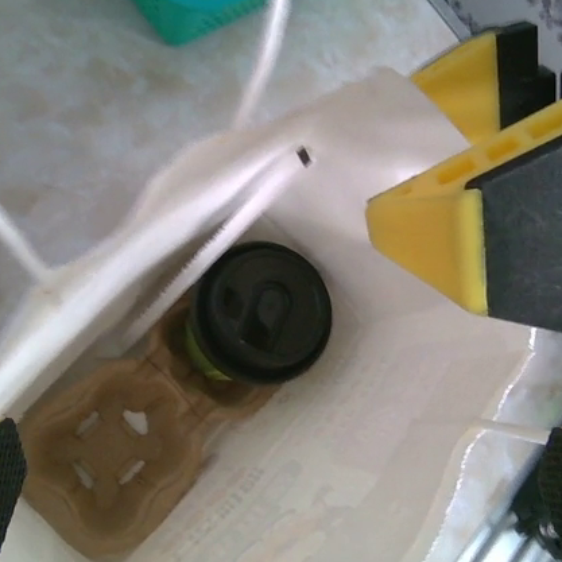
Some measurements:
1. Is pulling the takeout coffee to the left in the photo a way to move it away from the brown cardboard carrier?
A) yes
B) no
B
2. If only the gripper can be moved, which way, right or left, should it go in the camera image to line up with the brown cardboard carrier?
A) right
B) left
B
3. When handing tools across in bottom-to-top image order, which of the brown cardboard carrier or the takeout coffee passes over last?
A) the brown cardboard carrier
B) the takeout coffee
B
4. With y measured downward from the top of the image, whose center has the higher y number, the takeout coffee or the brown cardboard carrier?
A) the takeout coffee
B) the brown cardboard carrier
B
